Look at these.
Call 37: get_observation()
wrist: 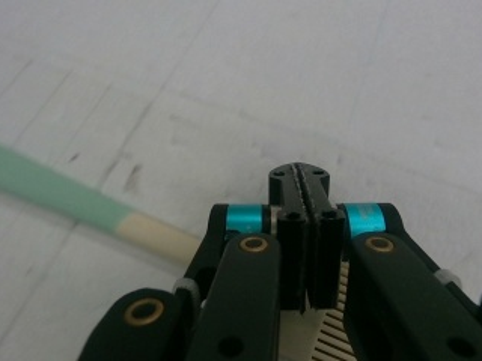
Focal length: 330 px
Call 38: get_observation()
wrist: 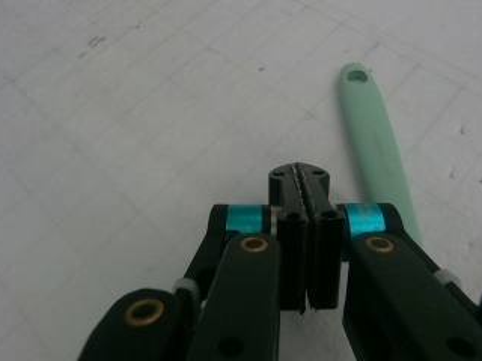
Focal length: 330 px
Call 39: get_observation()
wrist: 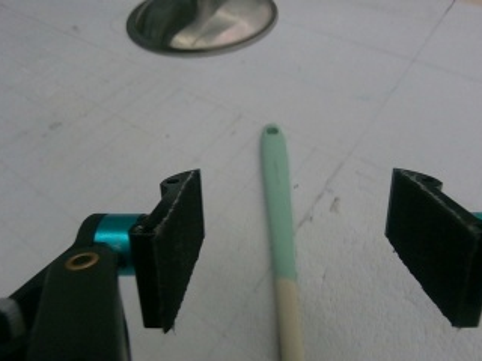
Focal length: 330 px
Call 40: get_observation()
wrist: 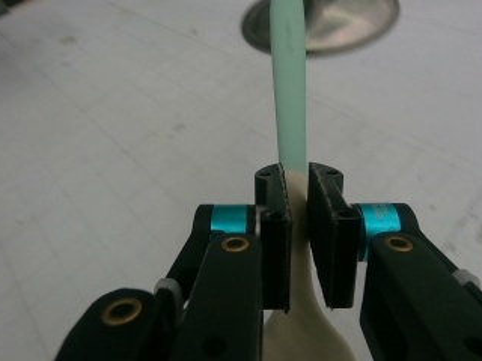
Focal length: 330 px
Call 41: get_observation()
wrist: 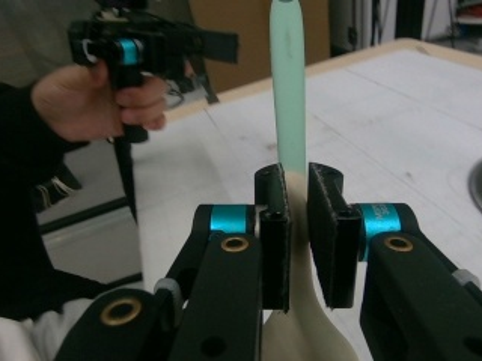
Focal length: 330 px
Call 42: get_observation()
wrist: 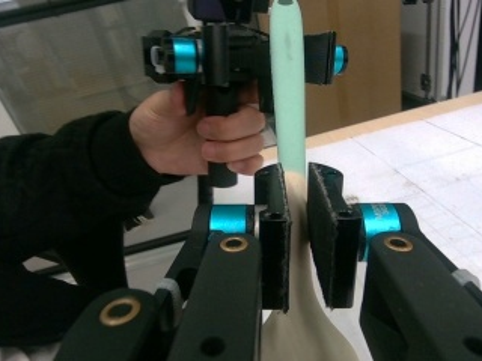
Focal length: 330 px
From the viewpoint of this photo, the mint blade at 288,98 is 104 mm away.
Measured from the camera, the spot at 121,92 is 1896 mm away.
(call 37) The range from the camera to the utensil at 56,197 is 119 mm.
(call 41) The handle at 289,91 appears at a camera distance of 105 mm.
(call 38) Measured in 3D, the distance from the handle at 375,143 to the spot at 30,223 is 129 mm.
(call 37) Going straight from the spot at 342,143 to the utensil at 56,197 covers 105 mm.
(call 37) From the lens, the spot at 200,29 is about 146 mm away.
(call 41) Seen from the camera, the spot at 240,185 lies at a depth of 349 mm.
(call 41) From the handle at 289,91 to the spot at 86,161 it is 2049 mm.
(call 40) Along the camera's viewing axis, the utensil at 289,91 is 109 mm out.
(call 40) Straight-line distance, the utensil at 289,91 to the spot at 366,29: 211 mm.
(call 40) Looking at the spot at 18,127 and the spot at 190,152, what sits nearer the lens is the spot at 190,152.
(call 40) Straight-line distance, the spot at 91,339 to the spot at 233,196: 152 mm.
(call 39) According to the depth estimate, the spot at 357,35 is 287 mm from the camera.
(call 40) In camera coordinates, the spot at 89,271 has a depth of 191 mm.
